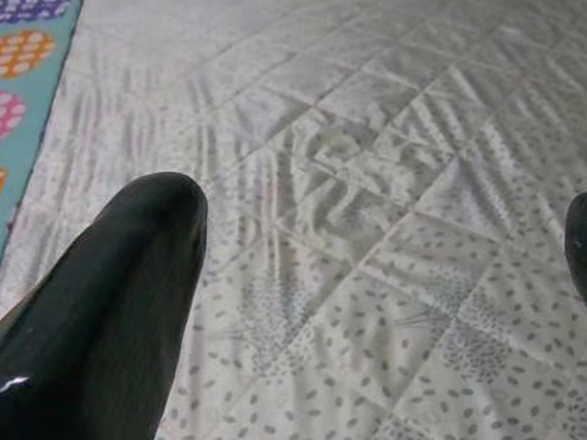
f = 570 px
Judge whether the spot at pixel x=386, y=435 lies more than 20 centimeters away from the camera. Yes
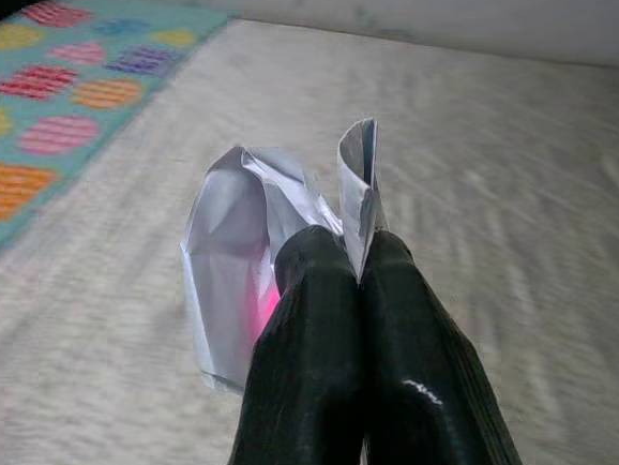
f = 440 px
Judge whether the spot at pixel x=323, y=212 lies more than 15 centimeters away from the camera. No
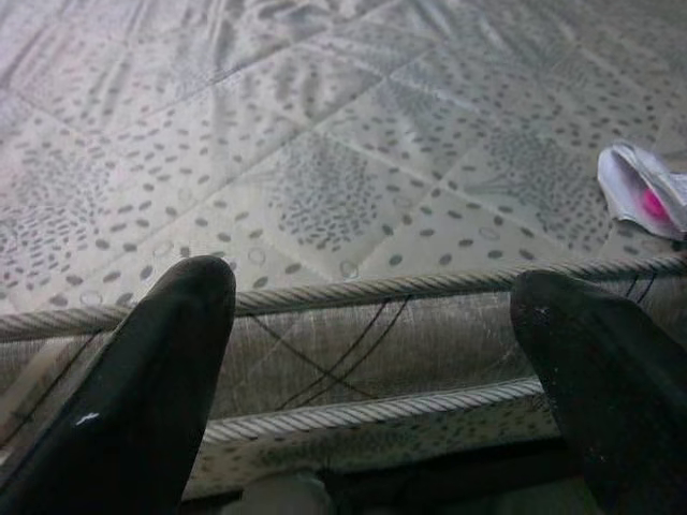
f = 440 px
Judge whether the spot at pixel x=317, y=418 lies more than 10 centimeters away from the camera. Yes
